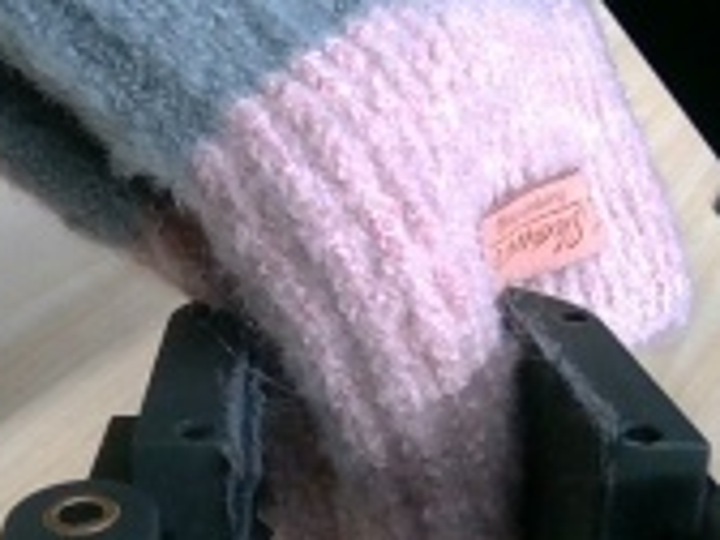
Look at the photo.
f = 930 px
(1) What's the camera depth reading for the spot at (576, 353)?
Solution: The z-distance from the camera to the spot at (576, 353) is 3.3 inches.
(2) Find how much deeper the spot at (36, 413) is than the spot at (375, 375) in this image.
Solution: Taking the spot at (375, 375) as the reference, the spot at (36, 413) is farther away by 5.2 inches.
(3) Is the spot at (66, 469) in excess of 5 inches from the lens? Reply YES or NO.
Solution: YES
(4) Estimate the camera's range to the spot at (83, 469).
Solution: The depth of the spot at (83, 469) is 8.5 inches.
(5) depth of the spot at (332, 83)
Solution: The spot at (332, 83) has a depth from the camera of 3.4 inches.
